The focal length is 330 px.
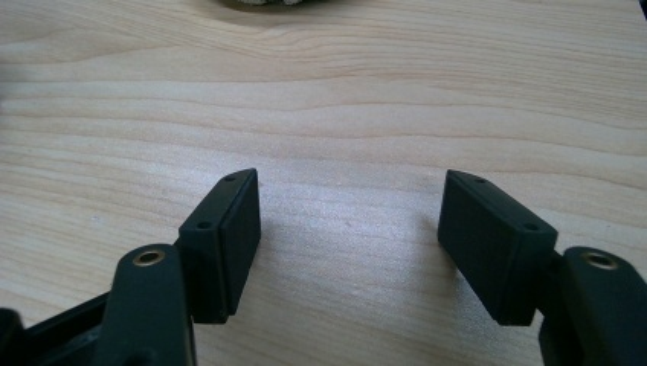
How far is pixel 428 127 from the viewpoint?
131mm

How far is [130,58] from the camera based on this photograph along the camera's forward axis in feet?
0.484

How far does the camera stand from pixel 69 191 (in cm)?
11.7

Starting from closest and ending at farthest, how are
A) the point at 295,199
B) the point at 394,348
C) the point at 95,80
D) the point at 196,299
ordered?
the point at 196,299
the point at 394,348
the point at 295,199
the point at 95,80

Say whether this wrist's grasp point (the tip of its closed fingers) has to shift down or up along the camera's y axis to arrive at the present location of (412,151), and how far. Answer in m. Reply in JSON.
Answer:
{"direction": "up", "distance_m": 0.018}

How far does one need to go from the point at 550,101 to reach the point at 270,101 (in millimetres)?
116

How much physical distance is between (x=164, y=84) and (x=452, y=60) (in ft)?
0.415

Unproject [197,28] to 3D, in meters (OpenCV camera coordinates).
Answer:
(-0.060, -0.074, 0.157)

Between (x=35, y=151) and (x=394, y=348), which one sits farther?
(x=35, y=151)

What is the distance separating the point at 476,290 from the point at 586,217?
67mm

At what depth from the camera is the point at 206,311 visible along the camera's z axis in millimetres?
69

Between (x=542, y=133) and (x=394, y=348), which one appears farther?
(x=542, y=133)

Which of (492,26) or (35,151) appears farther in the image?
(492,26)

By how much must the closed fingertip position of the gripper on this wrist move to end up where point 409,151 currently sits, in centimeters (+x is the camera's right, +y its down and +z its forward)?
(2.4, -1.8, 1.3)

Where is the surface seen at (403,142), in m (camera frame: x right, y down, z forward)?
(0.031, -0.015, 0.127)

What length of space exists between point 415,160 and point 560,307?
7.0 cm

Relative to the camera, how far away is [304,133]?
0.129 metres

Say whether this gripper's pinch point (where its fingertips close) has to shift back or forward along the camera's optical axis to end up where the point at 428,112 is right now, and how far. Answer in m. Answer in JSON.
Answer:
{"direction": "forward", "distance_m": 0.022}

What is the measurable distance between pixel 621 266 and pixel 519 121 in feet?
0.283

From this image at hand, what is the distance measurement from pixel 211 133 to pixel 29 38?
108 mm

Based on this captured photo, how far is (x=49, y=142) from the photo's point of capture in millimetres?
126

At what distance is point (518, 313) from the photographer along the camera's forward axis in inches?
2.75

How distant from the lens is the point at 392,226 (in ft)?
0.367

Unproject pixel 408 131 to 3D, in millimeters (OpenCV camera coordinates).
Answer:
(33, -20, 130)

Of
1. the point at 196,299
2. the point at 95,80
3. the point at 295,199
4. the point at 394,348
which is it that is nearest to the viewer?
the point at 196,299

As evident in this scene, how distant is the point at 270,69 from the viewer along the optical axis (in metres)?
0.144

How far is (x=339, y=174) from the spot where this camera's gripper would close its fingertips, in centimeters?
1.3
